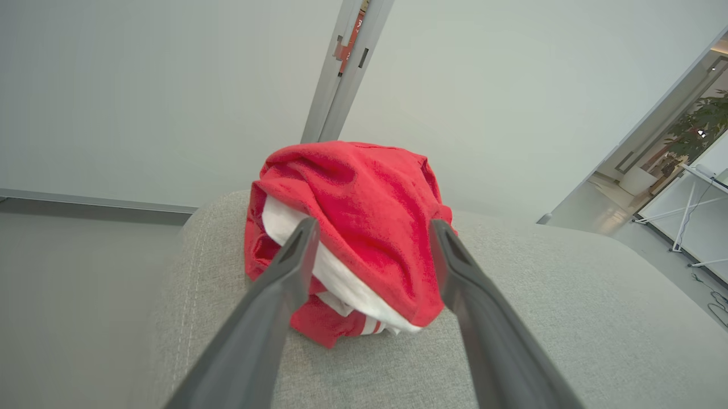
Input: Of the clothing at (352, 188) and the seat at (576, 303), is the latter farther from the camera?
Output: yes
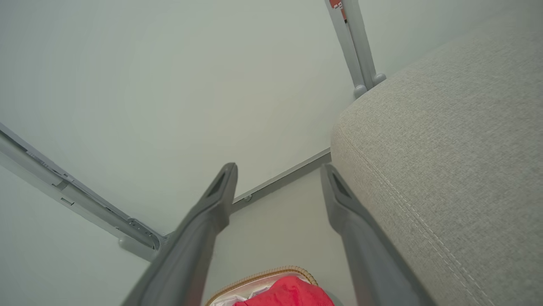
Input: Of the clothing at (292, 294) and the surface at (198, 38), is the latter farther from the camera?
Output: yes
